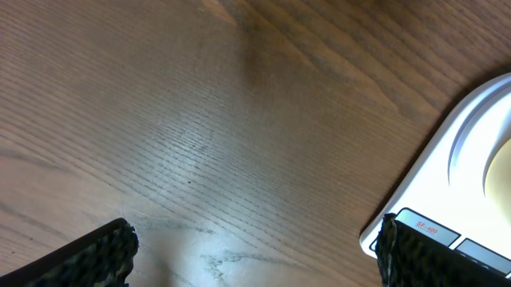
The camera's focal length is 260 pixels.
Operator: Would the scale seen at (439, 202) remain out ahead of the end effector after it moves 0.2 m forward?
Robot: No
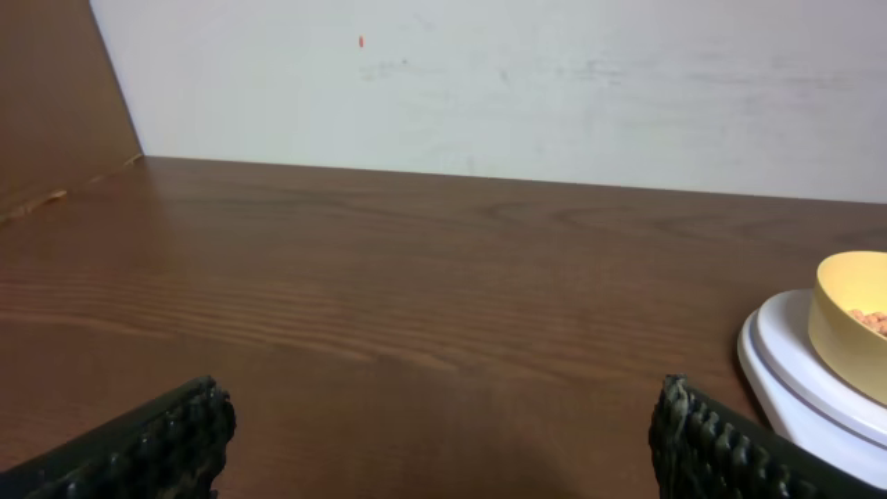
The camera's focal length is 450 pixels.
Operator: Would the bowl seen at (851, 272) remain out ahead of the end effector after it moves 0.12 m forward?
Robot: Yes
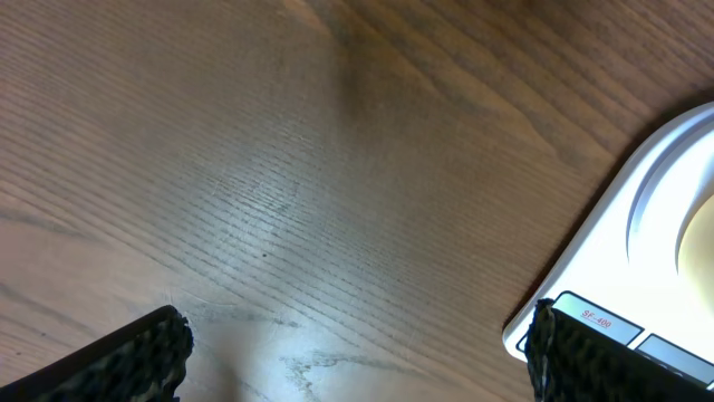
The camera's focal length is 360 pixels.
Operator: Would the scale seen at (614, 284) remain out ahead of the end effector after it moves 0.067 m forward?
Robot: Yes
